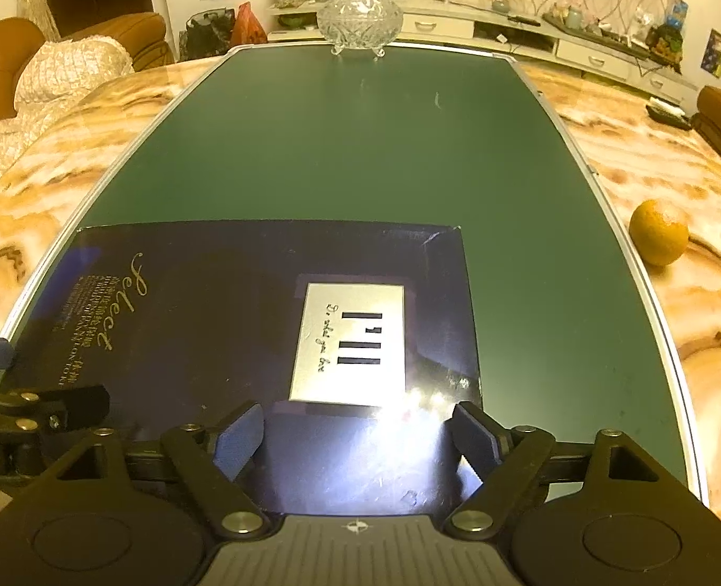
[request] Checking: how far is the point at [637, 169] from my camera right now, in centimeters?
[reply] Close to 43.4 cm.
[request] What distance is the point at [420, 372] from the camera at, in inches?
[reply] I'd say 6.6 in.
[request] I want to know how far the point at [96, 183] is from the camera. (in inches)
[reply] Roughly 15.7 in.
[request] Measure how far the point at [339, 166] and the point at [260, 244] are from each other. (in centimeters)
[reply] I'd say 18.4 cm.
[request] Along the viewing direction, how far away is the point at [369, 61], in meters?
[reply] 0.586 m.
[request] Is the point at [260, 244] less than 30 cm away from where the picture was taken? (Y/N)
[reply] Y
